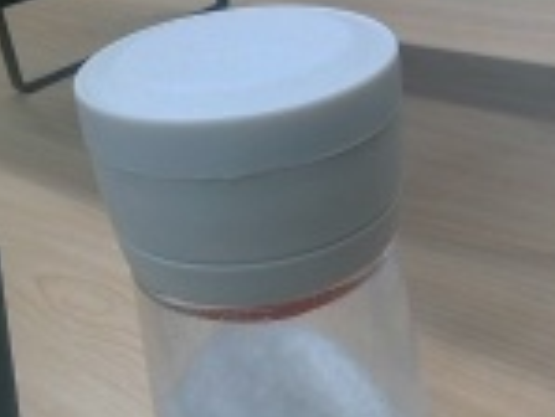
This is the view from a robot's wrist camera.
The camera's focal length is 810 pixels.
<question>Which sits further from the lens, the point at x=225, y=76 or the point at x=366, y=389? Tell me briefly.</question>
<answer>Probably the point at x=366, y=389.</answer>
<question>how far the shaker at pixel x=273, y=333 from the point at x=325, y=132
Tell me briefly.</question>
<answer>About 1.6 inches apart.</answer>
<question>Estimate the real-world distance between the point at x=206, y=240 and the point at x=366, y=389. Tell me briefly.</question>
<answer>About 2.0 inches.</answer>
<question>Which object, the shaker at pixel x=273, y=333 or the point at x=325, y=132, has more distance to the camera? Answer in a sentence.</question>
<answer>The shaker at pixel x=273, y=333 sits farther back.</answer>
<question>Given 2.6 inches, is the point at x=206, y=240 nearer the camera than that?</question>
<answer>No</answer>
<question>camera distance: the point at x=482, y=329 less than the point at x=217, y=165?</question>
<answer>No</answer>
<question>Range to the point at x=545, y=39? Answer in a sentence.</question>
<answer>I'd say 21.0 inches.</answer>
